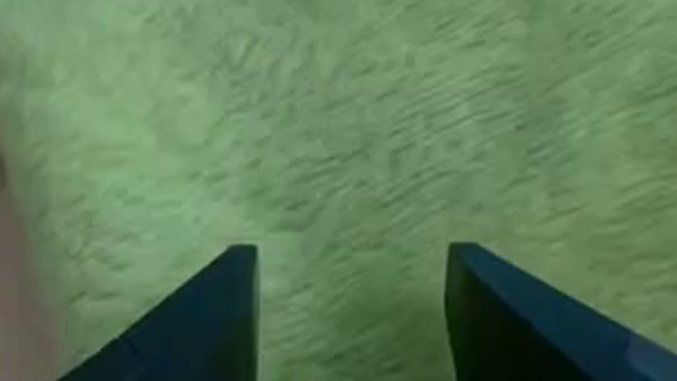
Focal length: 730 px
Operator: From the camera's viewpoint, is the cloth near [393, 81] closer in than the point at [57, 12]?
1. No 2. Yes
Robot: 2
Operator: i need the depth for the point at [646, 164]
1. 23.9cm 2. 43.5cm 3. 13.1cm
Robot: 3
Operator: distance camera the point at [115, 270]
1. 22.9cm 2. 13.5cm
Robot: 2
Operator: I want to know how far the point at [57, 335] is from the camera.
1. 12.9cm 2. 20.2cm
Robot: 1
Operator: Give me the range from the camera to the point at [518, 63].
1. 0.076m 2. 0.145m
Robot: 2
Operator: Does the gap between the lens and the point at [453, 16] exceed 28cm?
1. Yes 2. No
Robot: 2
